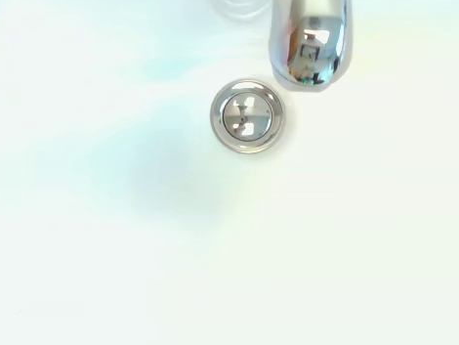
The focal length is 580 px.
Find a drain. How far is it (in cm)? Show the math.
Pixel: (247, 108)
Edge pixels: (247, 80), (247, 152)
Span in the image = 152 - 80 = 72 px
Real span: about 4.7 cm
Distance from the camera = focal length * real span / span in the image = 580 * 4.7 / 72 = 37.9 cm
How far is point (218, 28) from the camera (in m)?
0.384
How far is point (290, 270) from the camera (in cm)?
37.5
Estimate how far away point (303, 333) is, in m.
0.371
